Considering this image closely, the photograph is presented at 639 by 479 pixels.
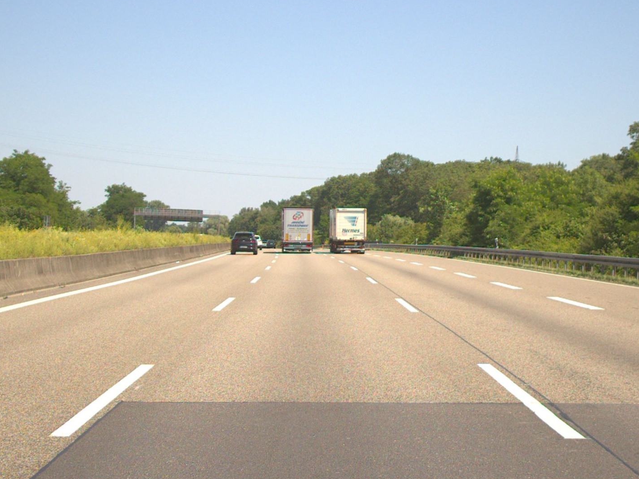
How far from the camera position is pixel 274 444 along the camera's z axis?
10.9m

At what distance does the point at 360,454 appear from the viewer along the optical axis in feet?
34.3

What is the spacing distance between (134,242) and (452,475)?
52021mm

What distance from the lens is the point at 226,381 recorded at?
15.4 m

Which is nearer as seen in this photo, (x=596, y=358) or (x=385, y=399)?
(x=385, y=399)

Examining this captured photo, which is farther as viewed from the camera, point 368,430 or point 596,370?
point 596,370

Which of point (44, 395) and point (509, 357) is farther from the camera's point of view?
point (509, 357)

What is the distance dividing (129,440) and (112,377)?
4687mm

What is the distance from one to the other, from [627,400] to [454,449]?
3745 millimetres

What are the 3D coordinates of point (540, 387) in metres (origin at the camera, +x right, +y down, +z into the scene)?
(2.16, 1.44, 15.07)

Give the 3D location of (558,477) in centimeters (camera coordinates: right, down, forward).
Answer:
(148, 146, 951)

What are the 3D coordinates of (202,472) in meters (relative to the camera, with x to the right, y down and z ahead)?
(-0.73, 1.45, 9.64)

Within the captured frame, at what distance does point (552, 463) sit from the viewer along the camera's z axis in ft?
33.4

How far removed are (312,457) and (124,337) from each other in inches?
454

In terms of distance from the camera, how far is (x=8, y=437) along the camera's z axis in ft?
36.7

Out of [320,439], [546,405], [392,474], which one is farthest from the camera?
[546,405]

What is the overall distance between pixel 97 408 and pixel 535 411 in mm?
3690

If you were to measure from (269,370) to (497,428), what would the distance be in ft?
16.9

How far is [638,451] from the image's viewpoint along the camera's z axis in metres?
10.7

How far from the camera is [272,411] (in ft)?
42.2

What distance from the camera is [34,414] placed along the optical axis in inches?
495

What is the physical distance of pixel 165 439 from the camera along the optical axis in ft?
36.7

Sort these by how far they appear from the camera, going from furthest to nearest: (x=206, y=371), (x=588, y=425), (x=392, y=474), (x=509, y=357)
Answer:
(x=509, y=357)
(x=206, y=371)
(x=588, y=425)
(x=392, y=474)
